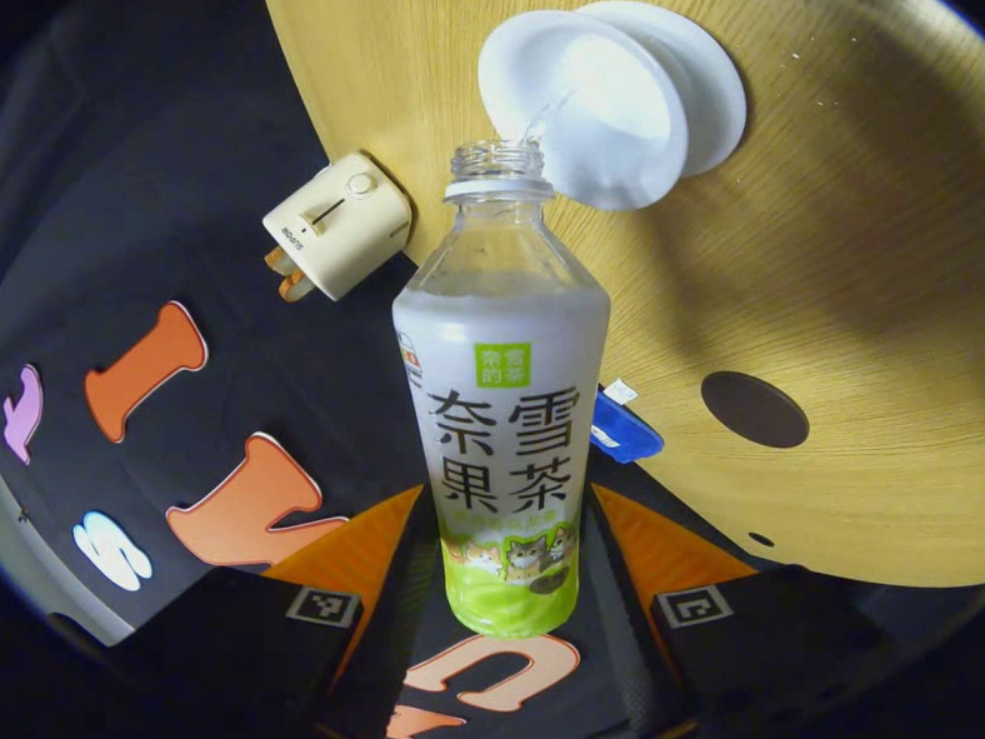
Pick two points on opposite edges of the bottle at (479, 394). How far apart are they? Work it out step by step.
Actual span ≈ 4.8 cm
Edges: (415, 407), (598, 371)
Apparent span = √((598 - 415)² + (407 - 371)²) = 187 px
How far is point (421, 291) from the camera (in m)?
0.094
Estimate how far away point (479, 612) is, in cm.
11.7
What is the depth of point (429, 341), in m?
0.091
